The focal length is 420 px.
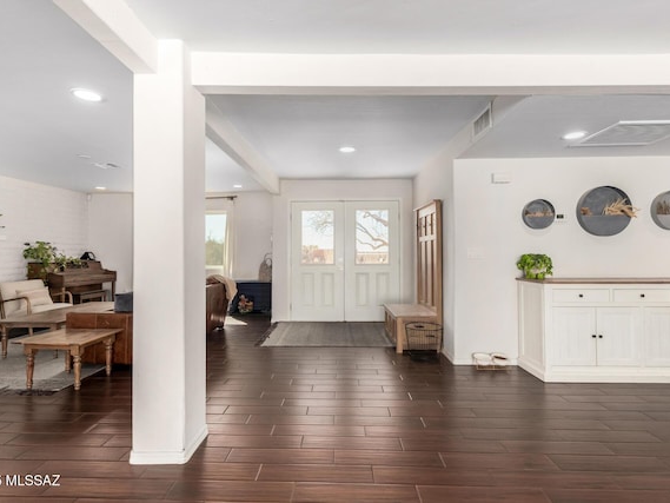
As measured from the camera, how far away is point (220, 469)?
87.4 inches

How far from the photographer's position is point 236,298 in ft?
25.8

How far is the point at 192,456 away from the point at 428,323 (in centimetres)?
317

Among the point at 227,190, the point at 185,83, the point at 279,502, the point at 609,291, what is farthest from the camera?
the point at 227,190

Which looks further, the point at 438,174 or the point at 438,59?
the point at 438,174

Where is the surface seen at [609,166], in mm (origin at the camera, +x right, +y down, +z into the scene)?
(2783, -860, 4215)

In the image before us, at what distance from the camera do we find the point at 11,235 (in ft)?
21.0

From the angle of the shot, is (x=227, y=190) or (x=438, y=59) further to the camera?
(x=227, y=190)

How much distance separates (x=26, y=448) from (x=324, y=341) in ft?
11.0

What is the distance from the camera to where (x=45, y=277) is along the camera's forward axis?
6.62m

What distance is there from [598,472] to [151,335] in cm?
249

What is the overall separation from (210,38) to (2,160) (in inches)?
183

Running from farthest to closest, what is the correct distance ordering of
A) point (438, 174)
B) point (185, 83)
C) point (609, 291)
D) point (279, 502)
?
point (438, 174)
point (609, 291)
point (185, 83)
point (279, 502)

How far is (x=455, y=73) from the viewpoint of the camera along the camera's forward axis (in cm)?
240

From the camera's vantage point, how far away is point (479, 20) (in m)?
2.04

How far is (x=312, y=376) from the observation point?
152 inches

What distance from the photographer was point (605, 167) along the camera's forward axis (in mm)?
4215

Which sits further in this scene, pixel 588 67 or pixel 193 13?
pixel 588 67

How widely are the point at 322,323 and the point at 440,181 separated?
3.01 meters

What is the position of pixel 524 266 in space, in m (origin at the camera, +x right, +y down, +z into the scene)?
(1.90, 0.15, 4.17)

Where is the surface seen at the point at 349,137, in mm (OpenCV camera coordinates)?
(145, -1166, 4246)

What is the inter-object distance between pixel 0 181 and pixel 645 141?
319 inches

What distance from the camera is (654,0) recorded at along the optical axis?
73.4 inches
